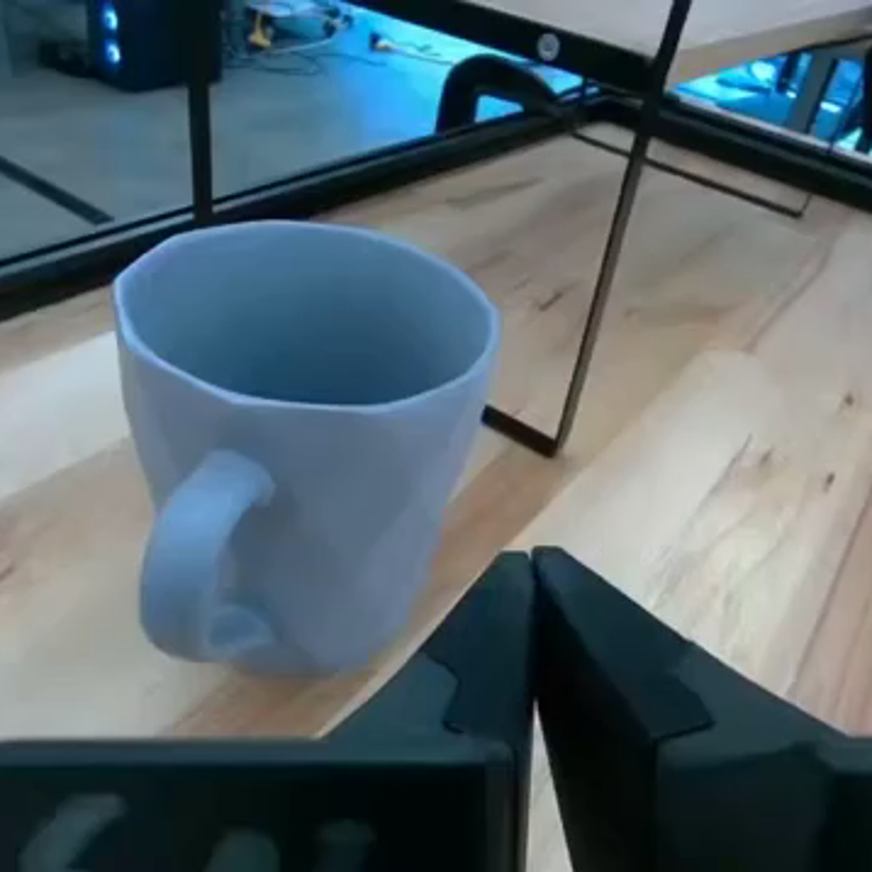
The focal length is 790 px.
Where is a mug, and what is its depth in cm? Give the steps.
Pixel: (308, 337)
Edge pixels: (306, 225), (306, 671)
Size in pixels = 671 - 225 = 446 px
Actual size ≈ 11.9 cm
Depth = focal length × actual size / size in pixels = 790 × 11.9 / 446 = 21.1 cm
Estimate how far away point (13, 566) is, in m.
0.232
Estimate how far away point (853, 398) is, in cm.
39.1
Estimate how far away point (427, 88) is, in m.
3.844
